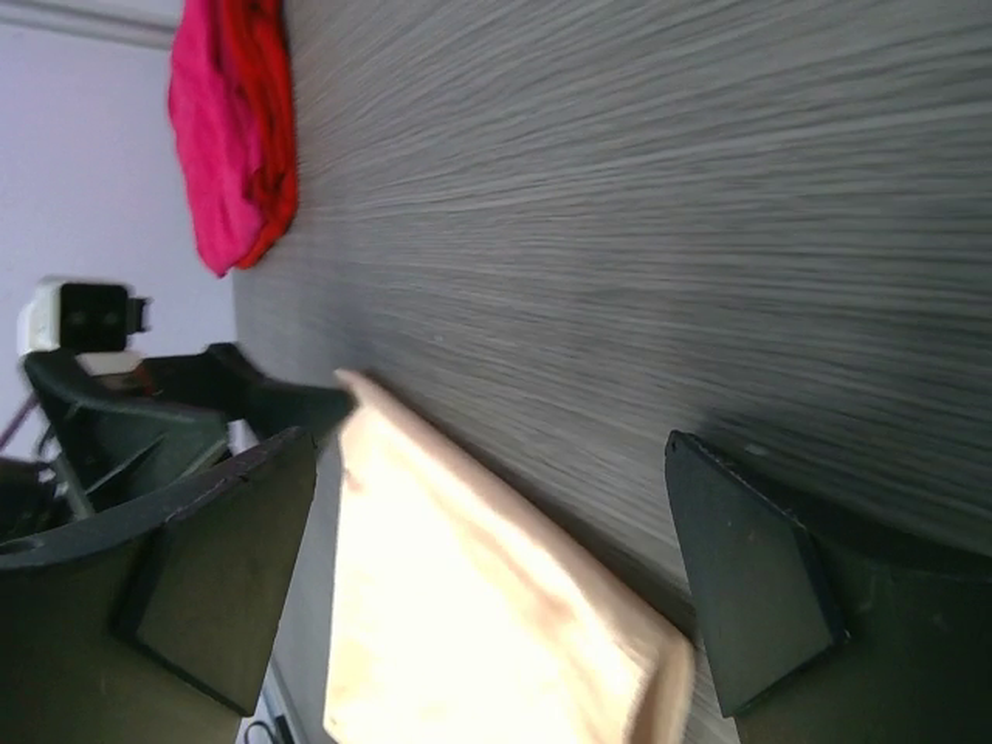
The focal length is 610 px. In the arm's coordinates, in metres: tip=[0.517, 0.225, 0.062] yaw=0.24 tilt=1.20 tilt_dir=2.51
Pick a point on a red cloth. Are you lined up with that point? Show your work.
Red cloth: at (253, 34)
Going straight down, the gripper lands at: (617, 430)
Gap right in the image ≈ -0.325 m
Gap up in the image ≈ 0.226 m
Image right, in the arm's axes = (cos(yaw), sin(yaw)) = (cos(0.24), sin(0.24)) = (0.971, 0.238)
Image up, in the arm's axes = (-sin(yaw), cos(yaw)) = (-0.238, 0.971)
Move = gap right × image right + gap up × image up = -0.325 × (0.971, 0.238) + 0.226 × (-0.238, 0.971) = (-0.369, 0.142) m
Target = tip + move = (0.517, 0.225) + (-0.369, 0.142) = (0.148, 0.367) m
Distance to move = √((-0.369)² + 0.142²) = 0.395 m
Lined up (within 0.02 m)? 0.395 ≥ 0.02, so no
